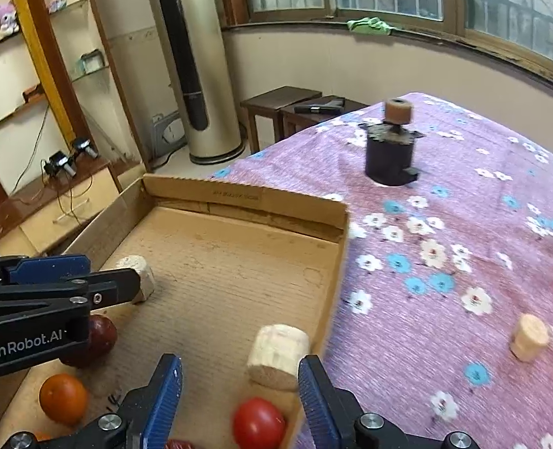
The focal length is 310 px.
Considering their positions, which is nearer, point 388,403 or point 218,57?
point 388,403

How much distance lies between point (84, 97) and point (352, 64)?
1512mm

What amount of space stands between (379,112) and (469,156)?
177 mm

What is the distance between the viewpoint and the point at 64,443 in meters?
0.054

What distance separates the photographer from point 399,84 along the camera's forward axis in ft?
4.019

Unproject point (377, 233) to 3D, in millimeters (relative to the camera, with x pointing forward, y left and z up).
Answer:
(277, -92, -6)

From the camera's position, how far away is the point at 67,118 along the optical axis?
1.495 meters

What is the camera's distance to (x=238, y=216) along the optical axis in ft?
0.951

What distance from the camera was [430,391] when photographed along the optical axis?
6.38 inches

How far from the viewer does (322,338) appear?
16.5 centimetres

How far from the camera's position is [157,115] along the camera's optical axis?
78.22 inches

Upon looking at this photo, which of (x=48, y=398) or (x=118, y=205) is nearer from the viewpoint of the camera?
(x=48, y=398)

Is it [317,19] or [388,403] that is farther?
[317,19]

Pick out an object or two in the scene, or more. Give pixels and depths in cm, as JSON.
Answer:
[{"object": "dark pot", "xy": [390, 155], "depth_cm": 31.9}, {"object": "tomato", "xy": [258, 425], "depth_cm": 13.2}]

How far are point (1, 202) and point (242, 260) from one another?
6.641ft

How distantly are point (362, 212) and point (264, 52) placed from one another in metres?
1.722

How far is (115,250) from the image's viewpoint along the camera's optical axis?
263 mm

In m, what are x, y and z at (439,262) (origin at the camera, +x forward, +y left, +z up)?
(0.241, -0.140, -0.027)
